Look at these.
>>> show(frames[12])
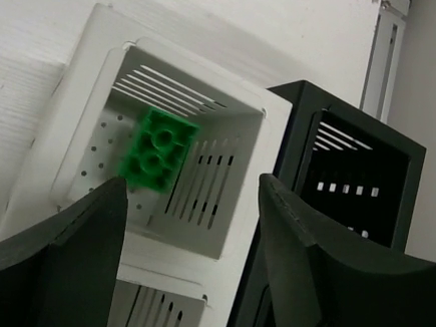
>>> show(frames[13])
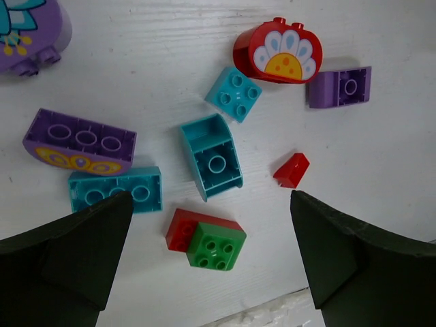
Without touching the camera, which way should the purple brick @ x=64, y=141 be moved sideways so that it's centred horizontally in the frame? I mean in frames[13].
Right

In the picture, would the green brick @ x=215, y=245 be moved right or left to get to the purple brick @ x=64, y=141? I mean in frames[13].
Left

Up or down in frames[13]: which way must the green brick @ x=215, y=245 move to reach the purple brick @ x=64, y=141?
Up

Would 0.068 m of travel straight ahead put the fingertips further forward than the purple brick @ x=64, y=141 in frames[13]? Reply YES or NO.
YES

